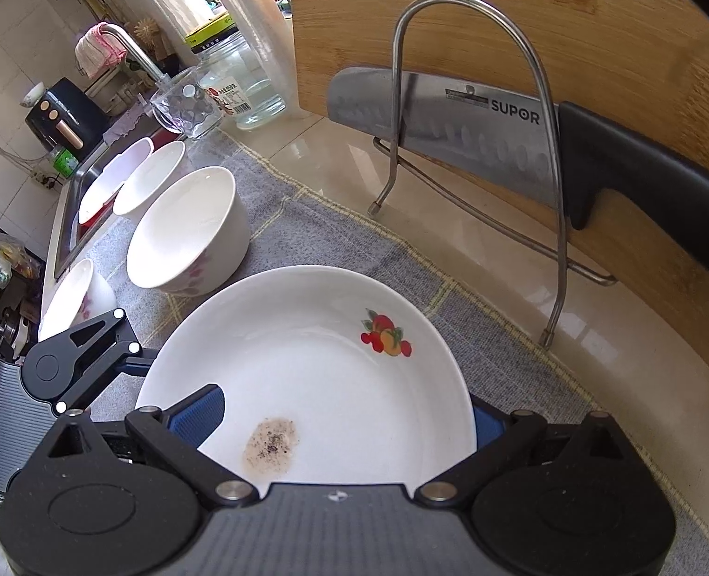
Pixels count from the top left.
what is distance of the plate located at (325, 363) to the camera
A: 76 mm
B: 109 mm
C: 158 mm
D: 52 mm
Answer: C
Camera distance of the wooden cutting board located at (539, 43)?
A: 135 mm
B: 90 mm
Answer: B
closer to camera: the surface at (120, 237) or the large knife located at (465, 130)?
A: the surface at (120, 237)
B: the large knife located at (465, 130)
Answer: B
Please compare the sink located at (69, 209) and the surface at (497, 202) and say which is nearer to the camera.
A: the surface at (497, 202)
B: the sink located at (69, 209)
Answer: A
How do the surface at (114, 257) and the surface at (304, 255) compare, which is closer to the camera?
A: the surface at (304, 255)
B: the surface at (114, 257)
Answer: A
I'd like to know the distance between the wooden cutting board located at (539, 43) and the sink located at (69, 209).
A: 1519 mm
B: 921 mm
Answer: B
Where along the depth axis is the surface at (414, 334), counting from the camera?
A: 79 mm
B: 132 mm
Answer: B
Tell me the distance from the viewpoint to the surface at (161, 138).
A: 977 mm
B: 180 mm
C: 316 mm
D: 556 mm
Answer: D
